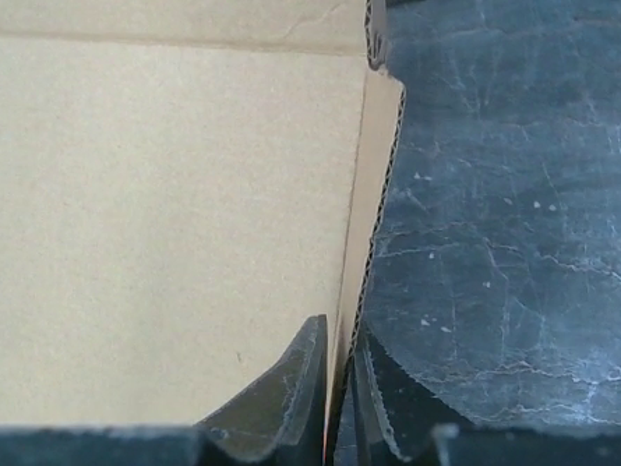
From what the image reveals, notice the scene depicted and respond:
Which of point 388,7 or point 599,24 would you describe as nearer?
point 599,24

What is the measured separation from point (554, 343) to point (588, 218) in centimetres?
6.0

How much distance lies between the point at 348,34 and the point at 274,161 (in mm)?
52

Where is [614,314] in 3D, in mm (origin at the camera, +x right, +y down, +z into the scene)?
(133, 36, 228)

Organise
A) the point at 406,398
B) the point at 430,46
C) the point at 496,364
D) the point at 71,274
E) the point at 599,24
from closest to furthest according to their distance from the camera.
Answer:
the point at 406,398 < the point at 71,274 < the point at 496,364 < the point at 599,24 < the point at 430,46

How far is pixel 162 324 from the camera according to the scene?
197 millimetres

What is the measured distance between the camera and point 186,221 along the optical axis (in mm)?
196

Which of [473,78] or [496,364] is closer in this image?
[496,364]

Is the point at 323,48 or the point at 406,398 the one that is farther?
the point at 323,48

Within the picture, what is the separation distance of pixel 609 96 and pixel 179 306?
218 mm

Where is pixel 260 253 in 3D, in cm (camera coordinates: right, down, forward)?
(-1.7, 0.7, 18.4)

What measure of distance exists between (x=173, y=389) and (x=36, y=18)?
0.156 m

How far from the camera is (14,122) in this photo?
0.233 metres

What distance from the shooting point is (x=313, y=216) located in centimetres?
17.9

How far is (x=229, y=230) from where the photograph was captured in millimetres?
189

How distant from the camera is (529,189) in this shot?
25.6cm

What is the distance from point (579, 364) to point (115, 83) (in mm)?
224

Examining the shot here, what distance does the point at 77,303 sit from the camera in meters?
0.215

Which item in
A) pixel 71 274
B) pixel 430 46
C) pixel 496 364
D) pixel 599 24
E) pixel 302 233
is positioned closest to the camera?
pixel 302 233

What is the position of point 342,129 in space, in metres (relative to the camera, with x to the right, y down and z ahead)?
(0.011, -0.035, 0.185)

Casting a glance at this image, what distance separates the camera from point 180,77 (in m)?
0.205

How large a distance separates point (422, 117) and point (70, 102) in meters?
0.166

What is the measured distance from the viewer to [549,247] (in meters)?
0.246
